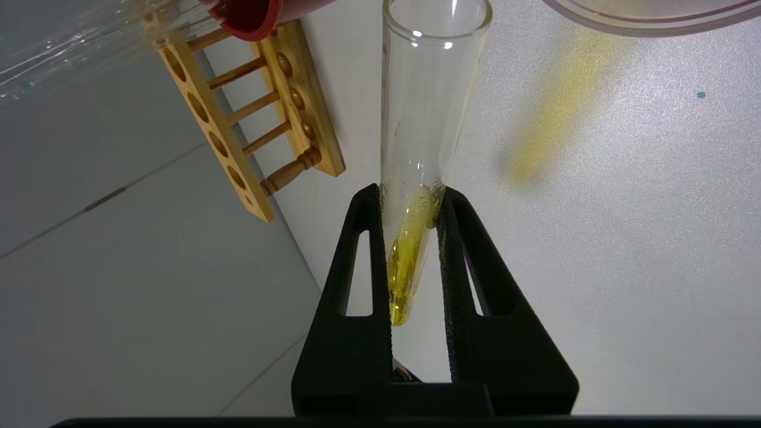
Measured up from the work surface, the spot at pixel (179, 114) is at 2.2 inches.
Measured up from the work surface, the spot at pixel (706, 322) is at 0.0 inches.
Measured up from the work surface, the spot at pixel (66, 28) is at 4.2 inches.
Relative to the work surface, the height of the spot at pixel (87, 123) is 5.6 inches.
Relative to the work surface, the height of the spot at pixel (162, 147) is 3.7 inches.
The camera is 6.2 inches above the work surface.
